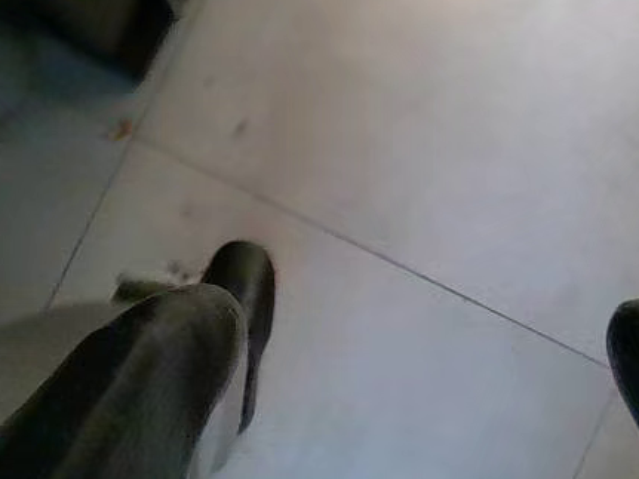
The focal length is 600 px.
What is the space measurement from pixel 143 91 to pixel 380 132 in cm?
23.9

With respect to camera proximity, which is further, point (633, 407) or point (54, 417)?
point (633, 407)

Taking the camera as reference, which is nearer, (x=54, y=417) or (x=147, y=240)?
(x=54, y=417)

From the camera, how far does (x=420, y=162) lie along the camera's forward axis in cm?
60.6

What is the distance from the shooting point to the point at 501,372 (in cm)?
61.7

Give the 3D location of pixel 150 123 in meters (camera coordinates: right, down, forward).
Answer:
(-0.166, -0.113, 0.607)

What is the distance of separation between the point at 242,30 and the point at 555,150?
340 mm

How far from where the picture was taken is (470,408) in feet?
2.021

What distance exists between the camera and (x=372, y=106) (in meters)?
0.606

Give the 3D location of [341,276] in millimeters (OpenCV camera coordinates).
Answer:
(23, 39, 611)

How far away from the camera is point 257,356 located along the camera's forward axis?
0.603 meters

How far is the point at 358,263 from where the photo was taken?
61.1 cm

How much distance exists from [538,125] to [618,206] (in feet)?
0.407

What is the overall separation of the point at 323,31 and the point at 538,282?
0.339 meters

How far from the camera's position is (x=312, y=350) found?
24.02 inches

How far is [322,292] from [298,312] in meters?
0.031

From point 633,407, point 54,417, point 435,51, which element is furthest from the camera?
point 435,51

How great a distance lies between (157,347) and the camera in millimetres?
76

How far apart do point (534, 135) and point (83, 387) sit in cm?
60.8

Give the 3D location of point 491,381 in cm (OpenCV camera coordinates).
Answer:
(18.2, 15.2, 61.7)

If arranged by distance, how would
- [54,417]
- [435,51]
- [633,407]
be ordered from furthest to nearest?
[435,51]
[633,407]
[54,417]

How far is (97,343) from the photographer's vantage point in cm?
7.5
